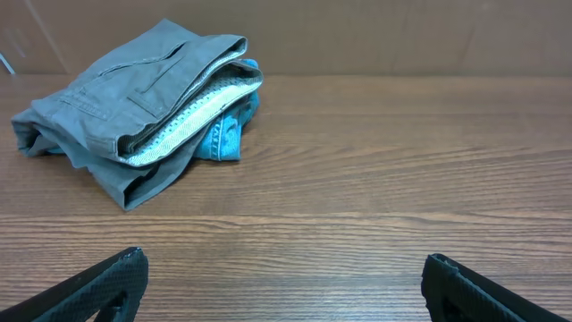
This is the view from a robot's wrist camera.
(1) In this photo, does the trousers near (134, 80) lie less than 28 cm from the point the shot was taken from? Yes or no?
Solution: no
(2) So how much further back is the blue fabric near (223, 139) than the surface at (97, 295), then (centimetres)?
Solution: 29.4
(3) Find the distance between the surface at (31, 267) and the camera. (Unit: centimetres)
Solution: 26.2
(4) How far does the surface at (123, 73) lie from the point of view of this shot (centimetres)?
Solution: 35.5
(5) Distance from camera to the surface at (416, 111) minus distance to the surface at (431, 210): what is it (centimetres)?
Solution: 17.5
